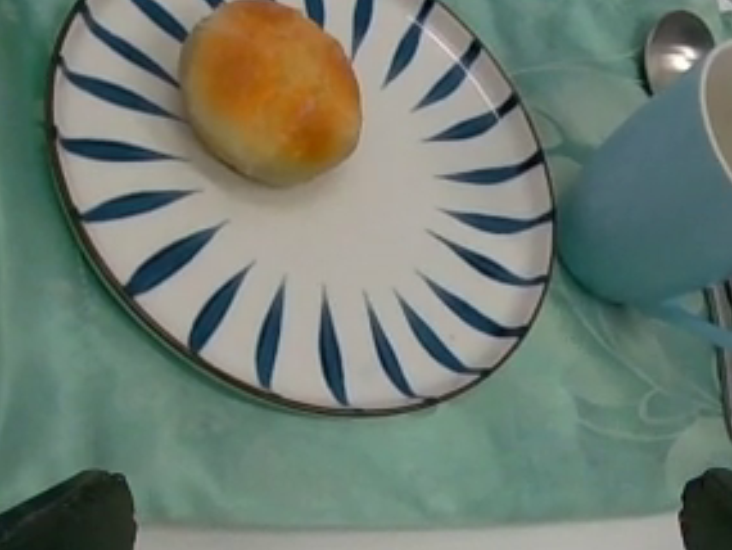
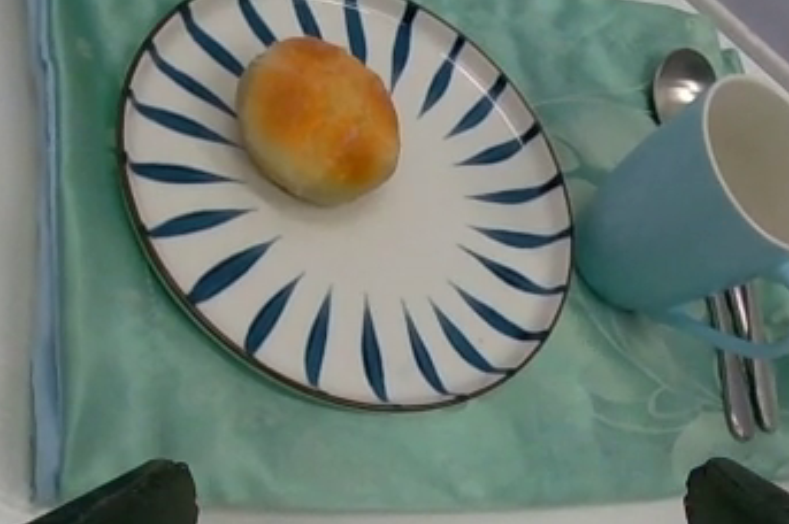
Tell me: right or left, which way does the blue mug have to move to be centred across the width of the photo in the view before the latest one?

left

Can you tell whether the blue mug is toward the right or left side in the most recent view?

right

